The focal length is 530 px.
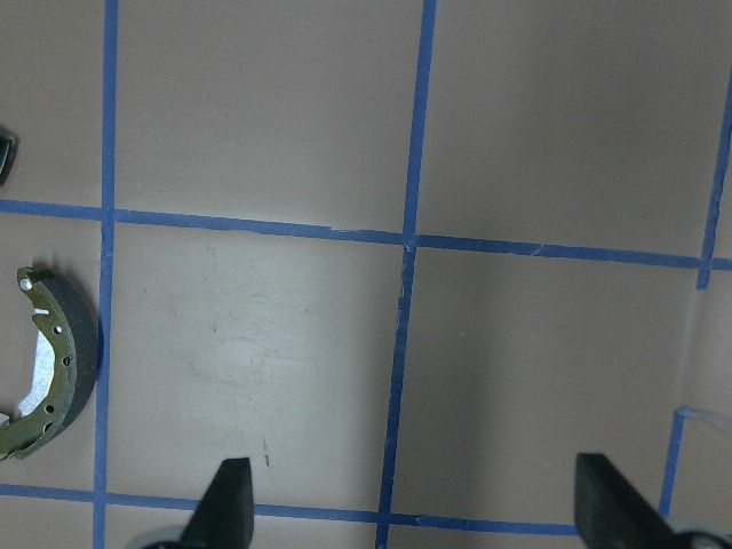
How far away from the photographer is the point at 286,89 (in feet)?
1.345

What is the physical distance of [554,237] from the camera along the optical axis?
0.426 m

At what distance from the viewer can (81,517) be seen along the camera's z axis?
0.451 meters

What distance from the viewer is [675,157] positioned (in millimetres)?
419

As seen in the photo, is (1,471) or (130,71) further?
(1,471)

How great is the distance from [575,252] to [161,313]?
0.338 m

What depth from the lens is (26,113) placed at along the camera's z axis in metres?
0.410

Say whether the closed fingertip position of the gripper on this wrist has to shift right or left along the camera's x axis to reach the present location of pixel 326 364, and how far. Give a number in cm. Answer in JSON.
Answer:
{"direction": "left", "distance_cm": 4.7}

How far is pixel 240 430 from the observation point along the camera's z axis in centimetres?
44.3

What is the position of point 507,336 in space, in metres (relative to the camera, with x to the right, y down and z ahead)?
(0.113, 0.049, 0.436)

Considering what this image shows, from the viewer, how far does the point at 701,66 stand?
41.1 centimetres

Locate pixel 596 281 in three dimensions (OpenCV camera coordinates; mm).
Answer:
(185, 4, 431)

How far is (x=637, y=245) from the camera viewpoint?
42.8 cm

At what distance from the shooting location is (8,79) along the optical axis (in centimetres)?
40.6

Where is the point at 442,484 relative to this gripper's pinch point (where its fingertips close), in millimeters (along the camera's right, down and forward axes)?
(50, 119, 291)

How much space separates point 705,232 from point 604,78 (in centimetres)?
14.9

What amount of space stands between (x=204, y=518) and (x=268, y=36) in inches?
14.84

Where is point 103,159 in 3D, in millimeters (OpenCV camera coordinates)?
(-208, -92, 415)

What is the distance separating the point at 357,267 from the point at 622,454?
0.905 feet

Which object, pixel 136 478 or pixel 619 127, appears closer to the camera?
pixel 619 127

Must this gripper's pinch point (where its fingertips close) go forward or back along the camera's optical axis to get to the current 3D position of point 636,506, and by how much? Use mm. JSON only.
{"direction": "back", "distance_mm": 44}

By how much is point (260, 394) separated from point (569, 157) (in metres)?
0.314

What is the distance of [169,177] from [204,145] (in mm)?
37

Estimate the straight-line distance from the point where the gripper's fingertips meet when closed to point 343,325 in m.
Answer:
0.275

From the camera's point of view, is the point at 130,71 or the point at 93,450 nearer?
the point at 130,71
